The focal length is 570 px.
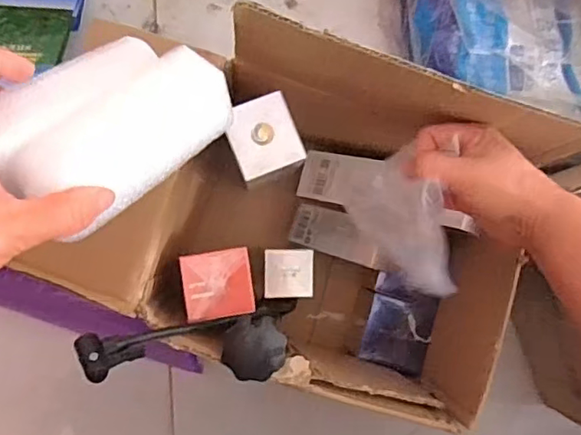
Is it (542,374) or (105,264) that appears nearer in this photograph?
(105,264)

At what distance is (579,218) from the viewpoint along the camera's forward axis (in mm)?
334

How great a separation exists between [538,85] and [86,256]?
0.459 meters

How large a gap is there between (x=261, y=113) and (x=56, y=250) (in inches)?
7.12

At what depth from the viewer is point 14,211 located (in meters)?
0.261

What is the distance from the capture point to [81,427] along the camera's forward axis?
0.589m

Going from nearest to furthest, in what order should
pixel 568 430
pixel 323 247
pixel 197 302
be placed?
pixel 197 302 < pixel 323 247 < pixel 568 430

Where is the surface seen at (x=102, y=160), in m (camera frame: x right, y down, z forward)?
(-0.099, -0.031, 0.303)

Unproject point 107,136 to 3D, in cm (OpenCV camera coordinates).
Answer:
(-9.6, -4.3, 30.2)

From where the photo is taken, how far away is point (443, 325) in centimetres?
55.6

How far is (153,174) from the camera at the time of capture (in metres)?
0.315

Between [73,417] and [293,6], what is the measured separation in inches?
19.36

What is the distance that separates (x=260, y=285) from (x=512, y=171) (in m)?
0.249

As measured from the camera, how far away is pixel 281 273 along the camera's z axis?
51.3 cm

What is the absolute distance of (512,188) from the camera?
0.348 m

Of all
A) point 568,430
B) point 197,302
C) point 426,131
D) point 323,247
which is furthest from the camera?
point 568,430

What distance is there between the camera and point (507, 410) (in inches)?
26.03

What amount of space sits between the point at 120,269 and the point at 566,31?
1.642ft

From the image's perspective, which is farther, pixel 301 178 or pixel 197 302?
pixel 301 178

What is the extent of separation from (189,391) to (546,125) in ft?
1.486

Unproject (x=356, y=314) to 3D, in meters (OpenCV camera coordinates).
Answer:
(0.072, 0.104, 0.620)

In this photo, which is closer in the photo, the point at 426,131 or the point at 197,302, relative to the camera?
the point at 426,131

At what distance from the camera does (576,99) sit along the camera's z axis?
57.8 cm
